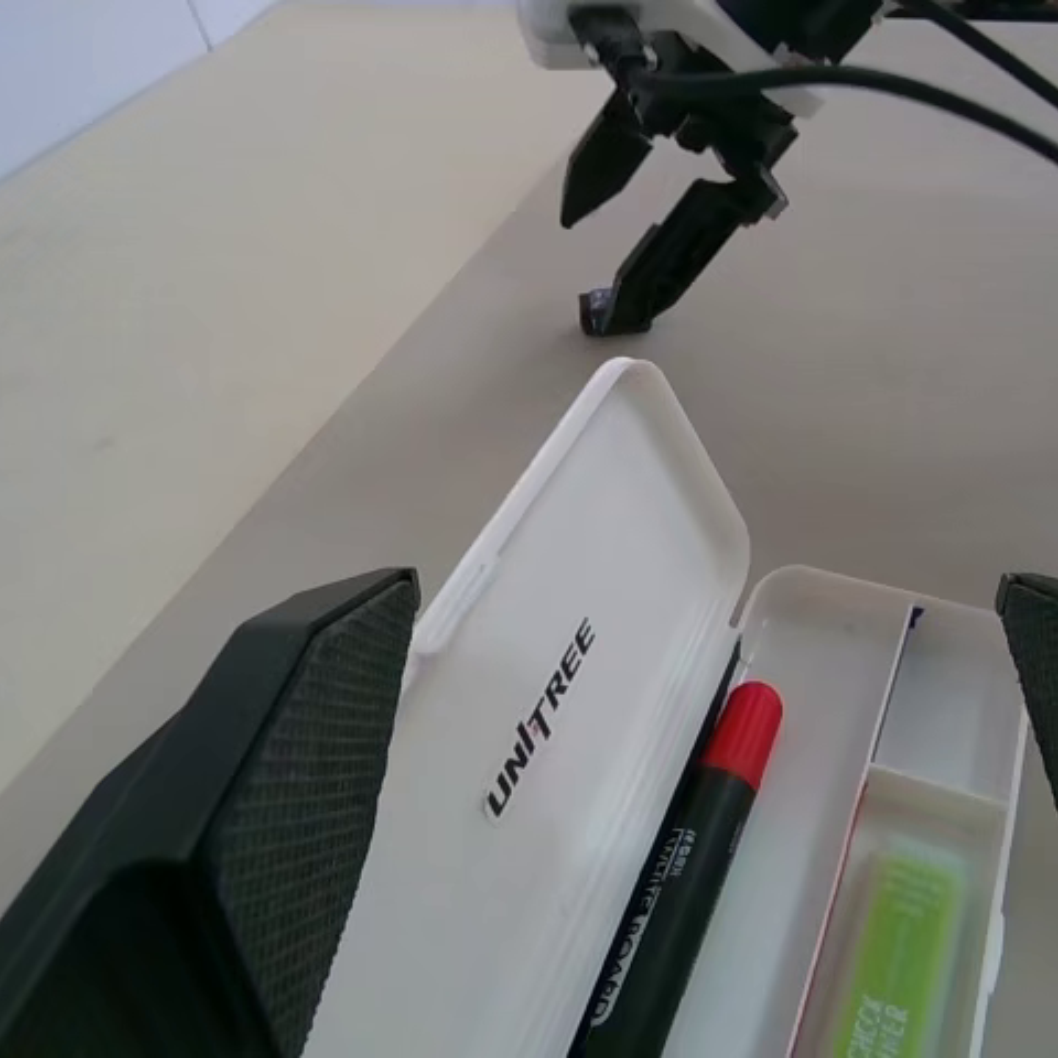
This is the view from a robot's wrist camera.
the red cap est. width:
1.6 cm
